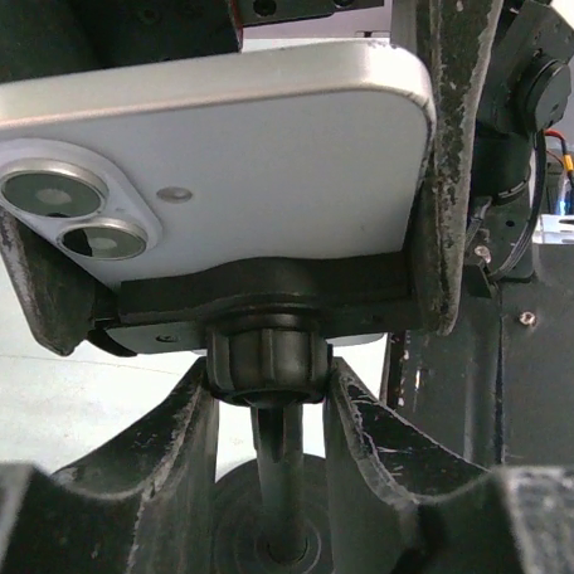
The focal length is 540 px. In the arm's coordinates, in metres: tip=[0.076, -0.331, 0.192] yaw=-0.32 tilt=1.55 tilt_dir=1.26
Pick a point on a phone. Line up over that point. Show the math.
Phone: pixel (180, 166)
Going straight down, the gripper lands at: (277, 367)
Offset right in the picture ≈ -0.003 m
Offset up in the picture ≈ -0.013 m (as if seen from straight overhead; perspective puts the point's pixel above the landing spot)
Picture right, in the arm's axes = (cos(yaw), sin(yaw)) = (cos(-0.32), sin(-0.32)) = (0.949, -0.315)
Picture up, in the arm's axes = (-sin(yaw), cos(yaw)) = (0.315, 0.949)
Move = offset right × picture right + offset up × picture up = -0.003 × (0.949, -0.315) + (-0.013) × (0.315, 0.949) = (-0.007, -0.011) m
New position = tip + move = (0.076, -0.331) + (-0.007, -0.011) = (0.069, -0.342) m
Distance to move = √((-0.007)² + (-0.011)²) = 0.013 m
Lined up before the move (within 0.02 m)? 0.013 < 0.02, so yes
